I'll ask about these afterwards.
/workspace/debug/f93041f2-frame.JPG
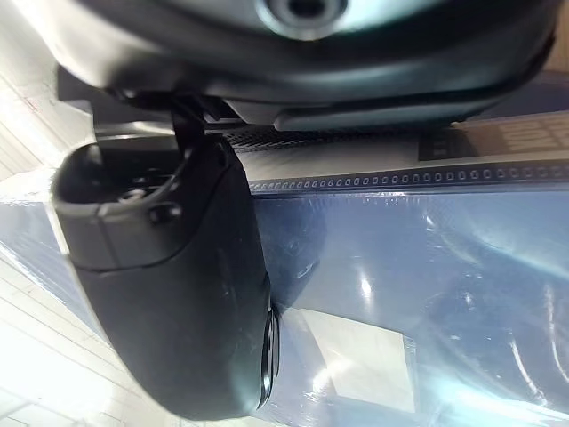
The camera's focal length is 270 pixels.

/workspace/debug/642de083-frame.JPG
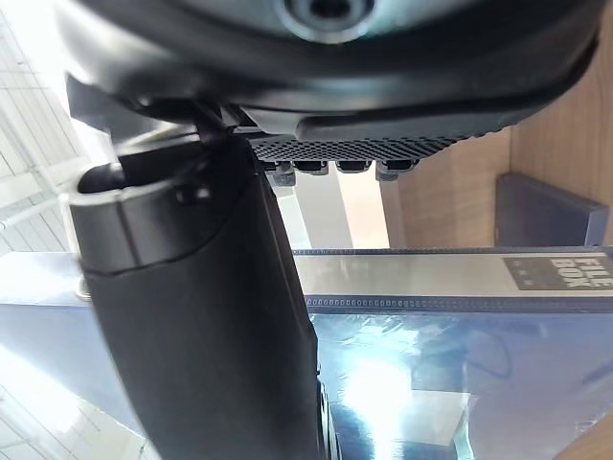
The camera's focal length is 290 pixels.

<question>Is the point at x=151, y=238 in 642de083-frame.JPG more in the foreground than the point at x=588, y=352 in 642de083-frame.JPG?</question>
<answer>yes</answer>
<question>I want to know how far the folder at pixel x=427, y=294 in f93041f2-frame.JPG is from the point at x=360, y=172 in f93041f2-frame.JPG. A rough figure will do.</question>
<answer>5 cm</answer>
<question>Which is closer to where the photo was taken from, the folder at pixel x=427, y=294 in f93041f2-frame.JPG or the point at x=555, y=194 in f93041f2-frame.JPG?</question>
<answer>the point at x=555, y=194 in f93041f2-frame.JPG</answer>
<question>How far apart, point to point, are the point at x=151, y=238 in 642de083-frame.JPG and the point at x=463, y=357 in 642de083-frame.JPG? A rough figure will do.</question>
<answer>13 cm</answer>
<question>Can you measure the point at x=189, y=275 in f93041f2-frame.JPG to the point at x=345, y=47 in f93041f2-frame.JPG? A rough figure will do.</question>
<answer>5 cm</answer>
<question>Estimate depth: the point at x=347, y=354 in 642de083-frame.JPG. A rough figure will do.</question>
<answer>13 cm</answer>
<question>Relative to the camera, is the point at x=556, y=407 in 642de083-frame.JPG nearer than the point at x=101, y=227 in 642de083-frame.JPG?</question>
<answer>no</answer>
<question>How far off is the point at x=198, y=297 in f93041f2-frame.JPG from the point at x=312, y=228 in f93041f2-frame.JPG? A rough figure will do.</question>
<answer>4 cm</answer>
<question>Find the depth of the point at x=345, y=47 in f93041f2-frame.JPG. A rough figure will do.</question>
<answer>4 cm</answer>
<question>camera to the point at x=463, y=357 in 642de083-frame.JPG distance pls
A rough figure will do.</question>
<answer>12 cm</answer>
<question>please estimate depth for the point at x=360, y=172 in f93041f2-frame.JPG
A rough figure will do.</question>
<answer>8 cm</answer>
